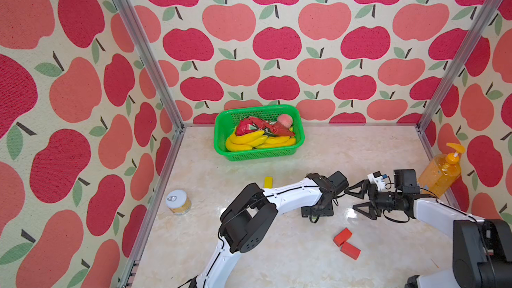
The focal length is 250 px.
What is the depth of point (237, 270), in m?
0.82
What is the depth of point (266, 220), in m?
0.52
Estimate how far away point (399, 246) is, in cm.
87.1
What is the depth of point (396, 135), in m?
1.20
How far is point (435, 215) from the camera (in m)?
0.59
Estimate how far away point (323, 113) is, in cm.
122.9
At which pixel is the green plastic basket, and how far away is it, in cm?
(227, 118), 115.3 cm
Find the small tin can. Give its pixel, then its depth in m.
(177, 200), 0.918 m
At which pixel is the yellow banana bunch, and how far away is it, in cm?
(251, 140), 106.4 cm
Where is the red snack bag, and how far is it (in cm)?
(252, 124), 110.1 cm
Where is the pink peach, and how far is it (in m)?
(286, 119), 1.156 m
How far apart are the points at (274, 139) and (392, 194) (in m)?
0.52
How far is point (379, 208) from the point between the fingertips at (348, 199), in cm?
11.0
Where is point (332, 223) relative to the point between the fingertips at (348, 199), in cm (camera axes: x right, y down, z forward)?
-4.9, 9.4, 3.7
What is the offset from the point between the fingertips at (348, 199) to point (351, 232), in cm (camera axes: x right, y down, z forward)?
0.9, 11.5, 0.2
